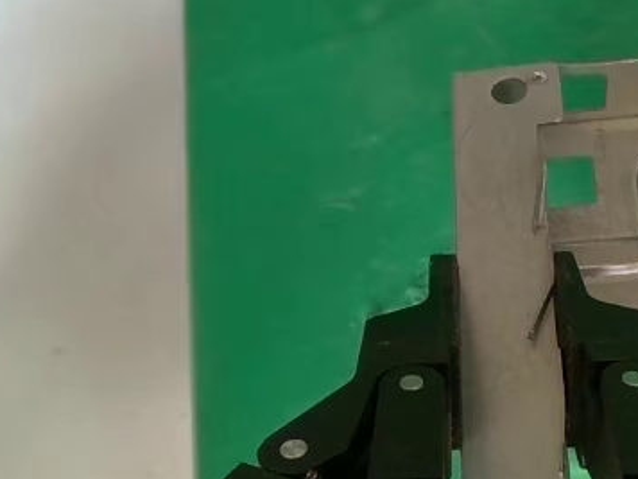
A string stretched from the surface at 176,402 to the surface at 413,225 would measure 23.3cm.
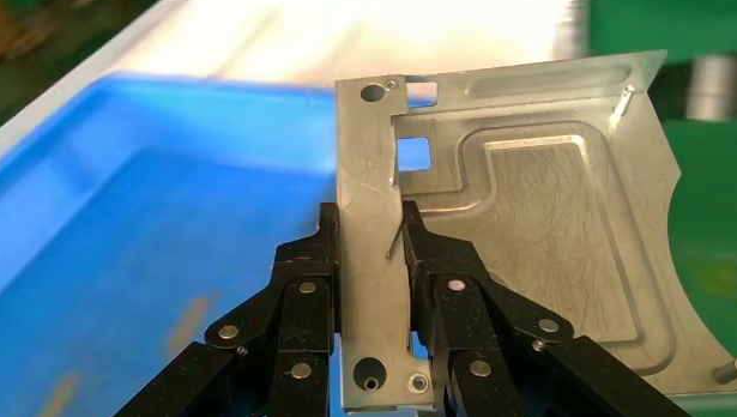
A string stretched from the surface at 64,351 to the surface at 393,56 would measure 41.0cm.
